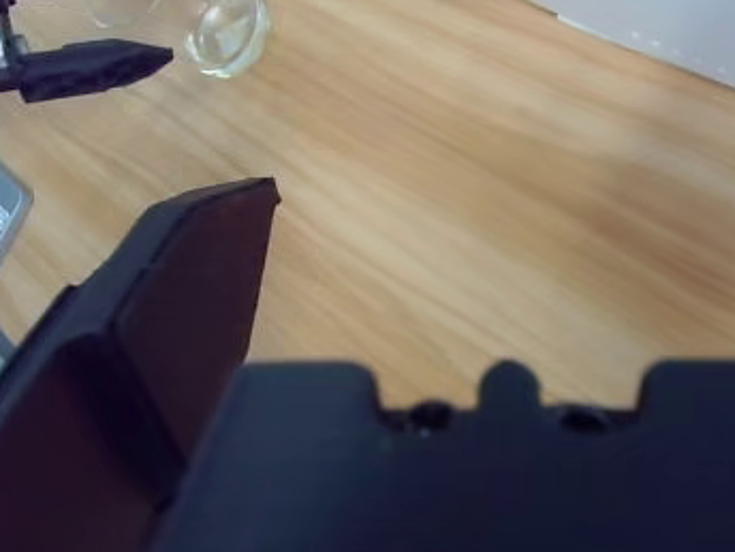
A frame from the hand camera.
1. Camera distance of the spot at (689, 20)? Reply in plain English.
The spot at (689, 20) sits about 240 mm away.
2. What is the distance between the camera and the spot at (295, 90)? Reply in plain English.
Somewhere near 430 mm.
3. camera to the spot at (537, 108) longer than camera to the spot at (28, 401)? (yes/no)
Yes.
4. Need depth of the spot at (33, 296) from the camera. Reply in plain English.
539 mm from the camera.
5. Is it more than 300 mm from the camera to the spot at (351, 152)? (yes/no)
Yes.
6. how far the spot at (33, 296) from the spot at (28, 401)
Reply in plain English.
~511 mm
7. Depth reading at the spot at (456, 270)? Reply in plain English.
Roughly 353 mm from the viewpoint.
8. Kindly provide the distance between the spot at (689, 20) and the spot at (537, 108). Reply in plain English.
Straight line: 106 mm.
